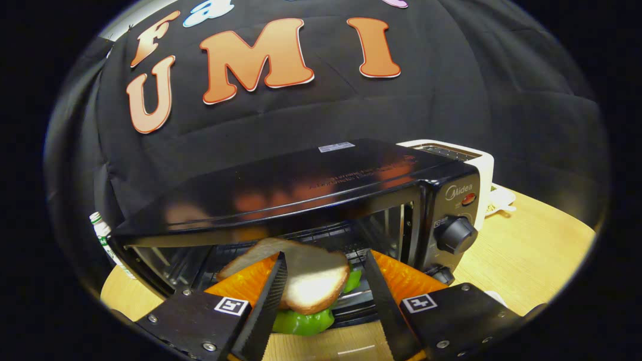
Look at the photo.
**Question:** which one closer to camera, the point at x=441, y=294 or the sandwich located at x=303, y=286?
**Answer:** The point at x=441, y=294

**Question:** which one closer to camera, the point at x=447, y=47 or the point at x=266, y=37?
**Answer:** The point at x=266, y=37

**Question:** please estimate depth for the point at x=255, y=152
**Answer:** ~0.509 meters

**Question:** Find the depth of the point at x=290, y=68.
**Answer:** ~0.453 meters

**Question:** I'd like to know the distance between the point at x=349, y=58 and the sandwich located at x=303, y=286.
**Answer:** ~0.617 meters

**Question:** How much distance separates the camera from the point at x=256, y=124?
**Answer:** ~0.489 meters

